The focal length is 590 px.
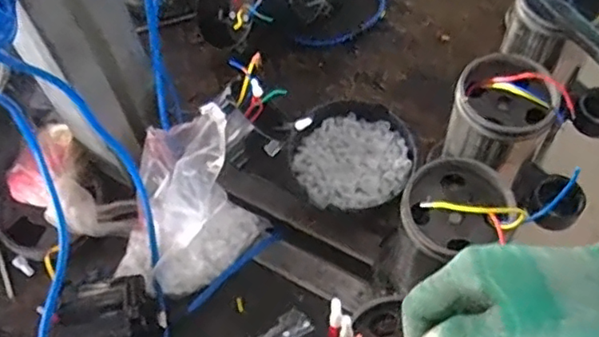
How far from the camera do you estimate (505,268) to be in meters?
0.34

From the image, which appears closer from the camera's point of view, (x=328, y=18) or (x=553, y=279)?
(x=553, y=279)

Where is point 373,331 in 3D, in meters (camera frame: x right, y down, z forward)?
(0.056, 0.123, 0.451)

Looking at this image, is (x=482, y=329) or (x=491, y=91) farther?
(x=491, y=91)

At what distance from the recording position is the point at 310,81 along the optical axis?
78.2 cm

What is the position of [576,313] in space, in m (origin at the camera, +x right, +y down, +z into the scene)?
(0.147, 0.077, 0.311)

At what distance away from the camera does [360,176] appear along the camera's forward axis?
676mm

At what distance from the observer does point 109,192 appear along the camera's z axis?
0.69m

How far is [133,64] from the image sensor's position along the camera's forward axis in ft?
1.96

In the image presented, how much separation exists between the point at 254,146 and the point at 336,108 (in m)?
0.11

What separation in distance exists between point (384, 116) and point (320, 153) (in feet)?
0.28

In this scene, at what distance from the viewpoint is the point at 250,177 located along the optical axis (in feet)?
2.24

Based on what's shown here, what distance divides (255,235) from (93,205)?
0.17m

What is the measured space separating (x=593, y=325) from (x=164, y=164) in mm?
432

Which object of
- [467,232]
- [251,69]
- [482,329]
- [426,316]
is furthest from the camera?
[251,69]

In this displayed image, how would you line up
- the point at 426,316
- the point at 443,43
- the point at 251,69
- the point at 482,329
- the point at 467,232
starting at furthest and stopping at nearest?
1. the point at 443,43
2. the point at 251,69
3. the point at 467,232
4. the point at 426,316
5. the point at 482,329

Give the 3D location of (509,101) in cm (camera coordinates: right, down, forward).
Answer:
(19.4, -6.1, 53.7)

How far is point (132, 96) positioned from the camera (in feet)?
2.02

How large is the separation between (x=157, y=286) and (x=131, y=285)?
4.8 centimetres

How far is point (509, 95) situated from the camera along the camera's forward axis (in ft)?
1.75

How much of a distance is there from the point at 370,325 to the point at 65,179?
0.36m

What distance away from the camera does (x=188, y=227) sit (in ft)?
1.93

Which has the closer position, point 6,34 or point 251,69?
point 6,34
